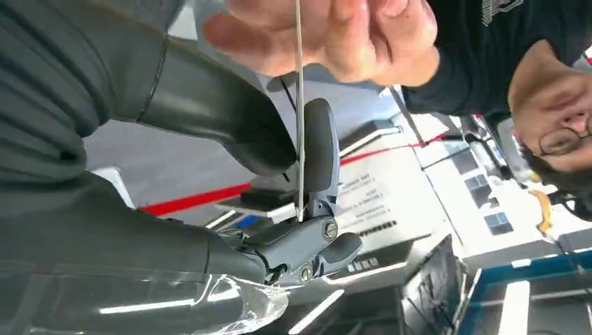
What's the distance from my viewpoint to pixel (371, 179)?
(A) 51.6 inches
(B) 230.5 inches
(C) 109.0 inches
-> (B) 230.5 inches
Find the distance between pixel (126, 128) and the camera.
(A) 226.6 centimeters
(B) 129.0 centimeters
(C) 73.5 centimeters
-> (A) 226.6 centimeters
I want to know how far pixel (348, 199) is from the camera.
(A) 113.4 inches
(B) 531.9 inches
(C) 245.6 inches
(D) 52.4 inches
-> (C) 245.6 inches
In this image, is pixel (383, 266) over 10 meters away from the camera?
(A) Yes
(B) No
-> (B) No
